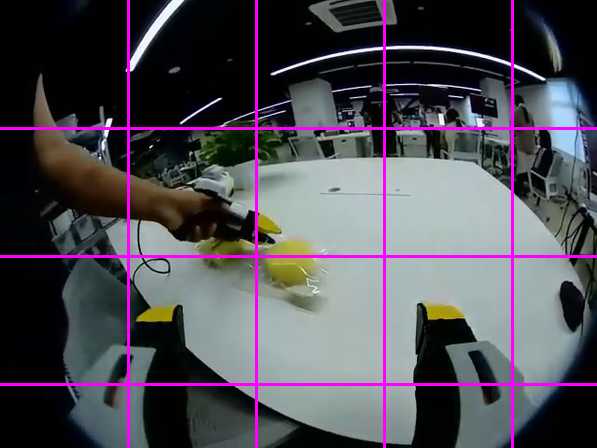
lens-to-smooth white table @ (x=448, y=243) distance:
11 in
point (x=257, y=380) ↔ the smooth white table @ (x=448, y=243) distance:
15 in
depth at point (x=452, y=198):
17 in
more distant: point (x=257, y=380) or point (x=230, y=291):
Point (x=230, y=291)
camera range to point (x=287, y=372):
6 in
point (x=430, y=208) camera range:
16 in
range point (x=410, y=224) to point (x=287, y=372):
14 in
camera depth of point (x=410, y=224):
15 in
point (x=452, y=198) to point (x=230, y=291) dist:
23 in
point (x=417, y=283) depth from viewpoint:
9 in
